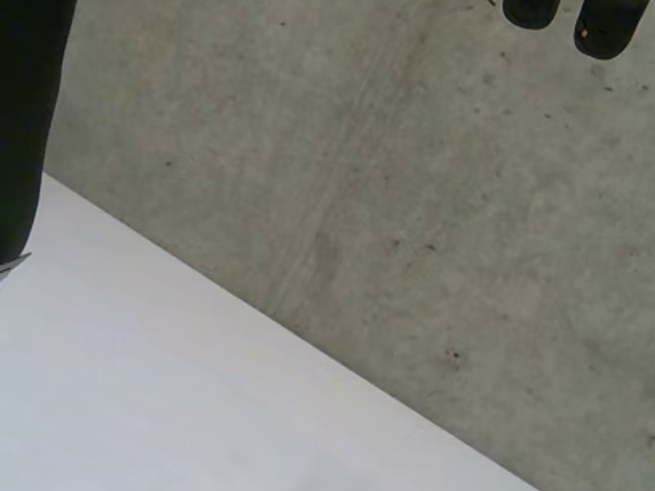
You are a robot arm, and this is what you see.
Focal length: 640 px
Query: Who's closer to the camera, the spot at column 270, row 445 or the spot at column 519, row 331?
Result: spot at column 270, row 445
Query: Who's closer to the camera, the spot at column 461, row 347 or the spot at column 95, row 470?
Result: spot at column 95, row 470
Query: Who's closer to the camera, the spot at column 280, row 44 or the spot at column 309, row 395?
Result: spot at column 309, row 395
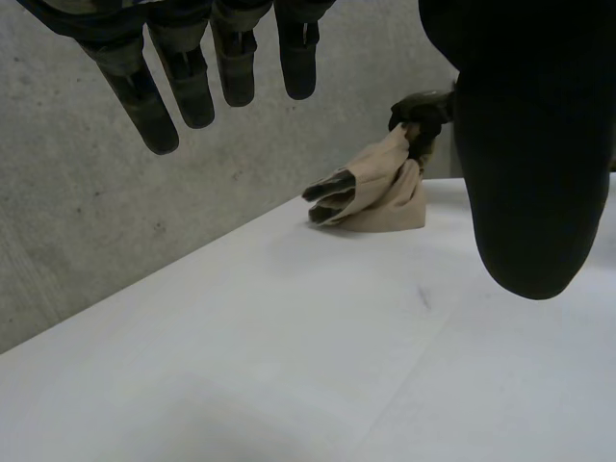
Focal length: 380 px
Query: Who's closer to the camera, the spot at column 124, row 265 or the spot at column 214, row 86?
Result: spot at column 124, row 265
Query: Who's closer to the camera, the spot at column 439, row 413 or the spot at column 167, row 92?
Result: spot at column 439, row 413
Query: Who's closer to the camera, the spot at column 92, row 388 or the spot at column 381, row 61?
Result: spot at column 92, row 388
